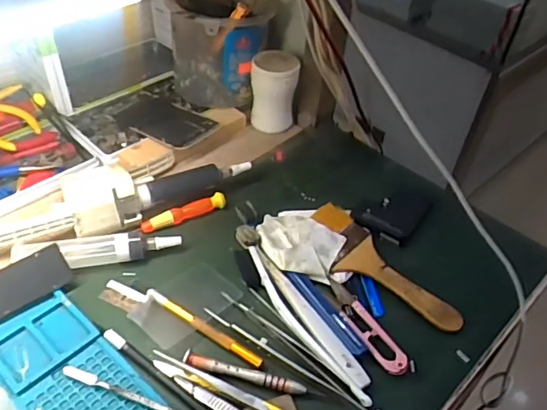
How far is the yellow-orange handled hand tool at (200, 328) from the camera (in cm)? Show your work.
Edges: (146, 292), (262, 365)
Real span across the view ≈ 11.1 cm
Span in pixels = √((262 - 146)² + (365 - 292)²) = 137 px
Focal length ≈ 510 px
Depth = focal length · real span / span in pixels = 510 · 11.1 / 137 = 41.3 cm
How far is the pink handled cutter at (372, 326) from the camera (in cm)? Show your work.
Edges: (328, 279), (408, 370)
Real span across the view ≈ 10.0 cm
Span in pixels = √((408 - 328)² + (370 - 279)²) = 121 px
Depth = focal length · real span / span in pixels = 510 · 10.0 / 121 = 42.1 cm
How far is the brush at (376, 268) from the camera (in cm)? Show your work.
Edges: (315, 211), (452, 332)
Real span across the view ≈ 16.7 cm
Span in pixels = √((452 - 315)² + (332 - 211)²) = 183 px
Depth = focal length · real span / span in pixels = 510 · 16.7 / 183 = 46.5 cm
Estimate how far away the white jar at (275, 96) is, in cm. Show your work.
Edges: (277, 49), (266, 133)
Real span across the view ≈ 10.1 cm
Span in pixels = √((277 - 266)² + (133 - 49)²) = 85 px
Depth = focal length · real span / span in pixels = 510 · 10.1 / 85 = 60.6 cm
